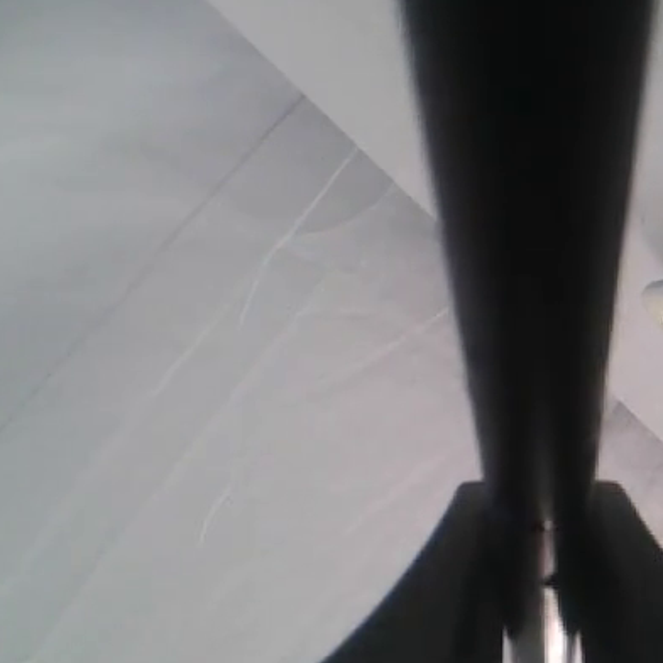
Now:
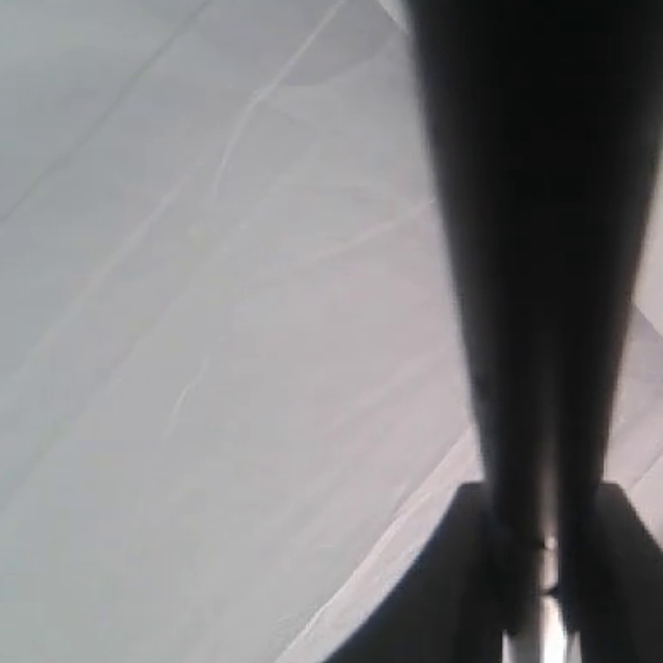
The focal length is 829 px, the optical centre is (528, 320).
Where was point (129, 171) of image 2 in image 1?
[170, 316]
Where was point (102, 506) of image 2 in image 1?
[143, 617]
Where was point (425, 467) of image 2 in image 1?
hidden
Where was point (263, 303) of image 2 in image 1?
[284, 421]
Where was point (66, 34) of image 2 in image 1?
[120, 209]
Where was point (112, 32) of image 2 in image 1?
[157, 204]
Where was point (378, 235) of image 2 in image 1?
[384, 353]
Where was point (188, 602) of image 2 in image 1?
out of view
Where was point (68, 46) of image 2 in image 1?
[121, 218]
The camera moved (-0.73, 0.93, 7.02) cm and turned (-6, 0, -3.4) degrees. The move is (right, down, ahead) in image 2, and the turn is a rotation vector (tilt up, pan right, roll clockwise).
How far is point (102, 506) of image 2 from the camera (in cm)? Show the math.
Same point in image 1: (143, 617)
Lens distortion: small
Without the rotation = (143, 617) rotated by (6, 0, 3.4) degrees = (140, 500)
Disparity in x = 140 - 102 = 38 px
Pixels from centre = 140 - 528 = -388 px
Depth = (focal length × move right - pixels from centre × move ahead) / disparity = (829 × (-0.73) - (-388) × 7.02) / 38 = (-605.17 - (-2723.76)) / 38 = 2118.59 / 38 = 55.8 cm
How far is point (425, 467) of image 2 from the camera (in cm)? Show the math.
Same point in image 1: hidden, so can't triangulate
Depth by eye ≈ 70.8 cm
